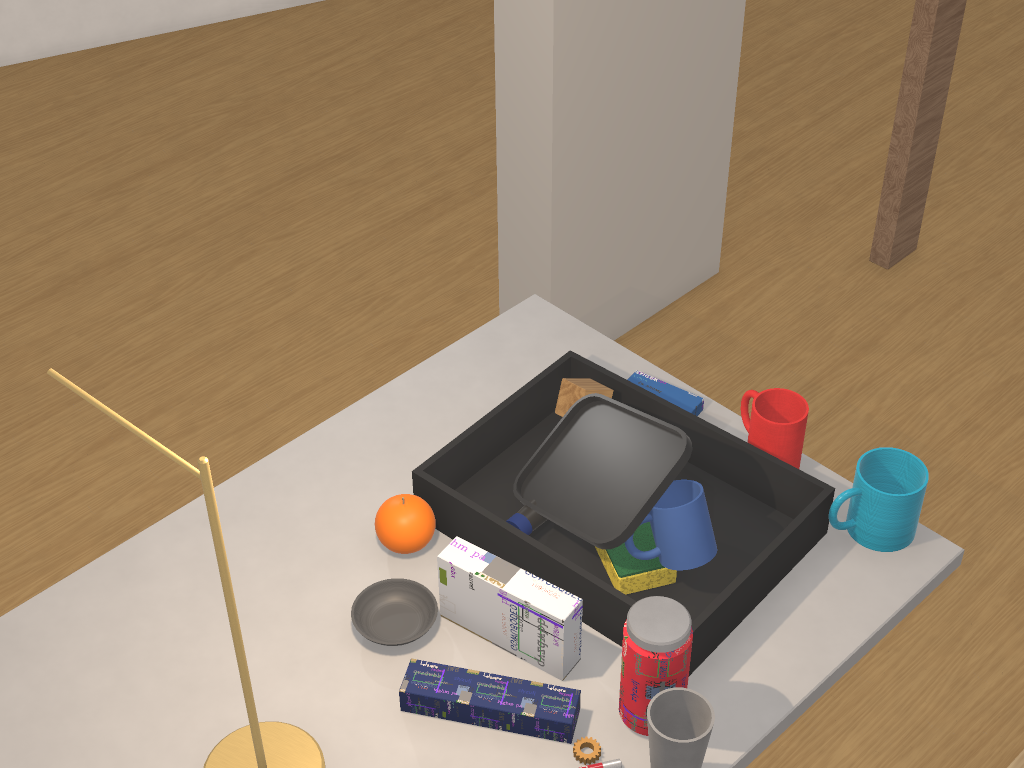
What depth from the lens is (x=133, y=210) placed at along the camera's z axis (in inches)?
155.19

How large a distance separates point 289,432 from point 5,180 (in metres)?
1.361

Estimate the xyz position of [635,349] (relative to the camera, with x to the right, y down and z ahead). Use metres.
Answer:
(0.288, -0.080, 3.479)

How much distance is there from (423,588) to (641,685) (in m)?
0.308

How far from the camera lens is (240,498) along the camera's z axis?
6.083ft

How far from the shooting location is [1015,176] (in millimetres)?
4031

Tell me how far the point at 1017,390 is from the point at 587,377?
69.02 inches

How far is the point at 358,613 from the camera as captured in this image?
1690mm

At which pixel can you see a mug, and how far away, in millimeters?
(878, 509), 1736 millimeters

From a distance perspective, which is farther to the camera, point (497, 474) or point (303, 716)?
point (497, 474)

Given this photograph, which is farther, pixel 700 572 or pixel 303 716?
pixel 700 572

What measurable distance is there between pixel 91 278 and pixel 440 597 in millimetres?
2302

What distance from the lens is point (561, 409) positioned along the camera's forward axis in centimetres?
189.0

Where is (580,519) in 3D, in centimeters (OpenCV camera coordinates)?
(7.9, 15.5, 171.2)

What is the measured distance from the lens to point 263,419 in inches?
130.00

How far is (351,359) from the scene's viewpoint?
3.459m

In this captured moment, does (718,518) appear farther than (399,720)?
Yes

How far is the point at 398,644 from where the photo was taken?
1.647 metres
